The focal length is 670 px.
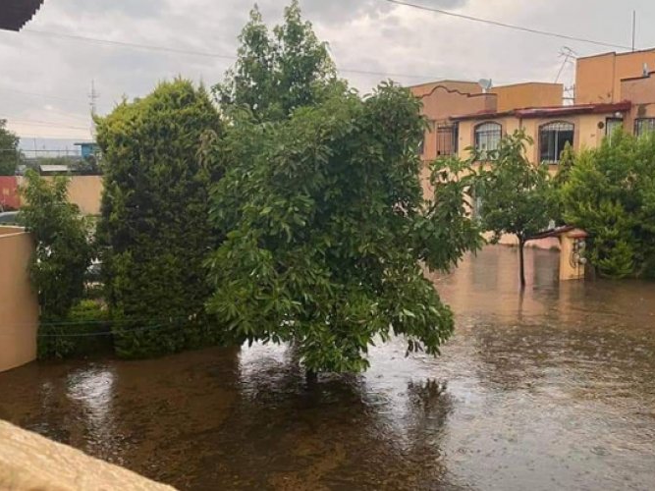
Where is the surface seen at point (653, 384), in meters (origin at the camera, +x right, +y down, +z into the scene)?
(4.48, 1.91, 9.10)

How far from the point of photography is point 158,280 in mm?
10205

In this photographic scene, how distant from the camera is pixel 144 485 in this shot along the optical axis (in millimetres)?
1736

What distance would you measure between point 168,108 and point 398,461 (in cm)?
632

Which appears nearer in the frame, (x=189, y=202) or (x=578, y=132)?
(x=189, y=202)

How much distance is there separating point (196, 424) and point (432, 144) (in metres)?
24.9

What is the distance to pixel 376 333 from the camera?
313 inches

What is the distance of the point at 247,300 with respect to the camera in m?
7.52

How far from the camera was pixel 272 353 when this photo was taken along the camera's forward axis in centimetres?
1091

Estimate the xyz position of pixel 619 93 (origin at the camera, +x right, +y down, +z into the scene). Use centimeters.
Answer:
(1236, -643, 2807)

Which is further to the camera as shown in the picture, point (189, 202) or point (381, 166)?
point (189, 202)

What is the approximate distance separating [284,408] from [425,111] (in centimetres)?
2430

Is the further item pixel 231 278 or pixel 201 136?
pixel 201 136

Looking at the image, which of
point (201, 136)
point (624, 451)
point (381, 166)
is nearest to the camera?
point (624, 451)

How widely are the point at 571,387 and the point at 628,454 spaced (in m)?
2.17

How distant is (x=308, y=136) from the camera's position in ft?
25.0

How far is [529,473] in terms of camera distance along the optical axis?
21.0ft

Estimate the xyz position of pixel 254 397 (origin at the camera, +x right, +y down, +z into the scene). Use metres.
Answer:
(-0.95, 1.99, 8.73)

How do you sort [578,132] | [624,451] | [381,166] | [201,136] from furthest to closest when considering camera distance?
[578,132]
[201,136]
[381,166]
[624,451]

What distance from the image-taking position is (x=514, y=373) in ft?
31.5

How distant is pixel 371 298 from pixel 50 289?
524 centimetres

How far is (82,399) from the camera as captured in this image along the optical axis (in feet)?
28.2

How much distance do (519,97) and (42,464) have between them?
32531 millimetres
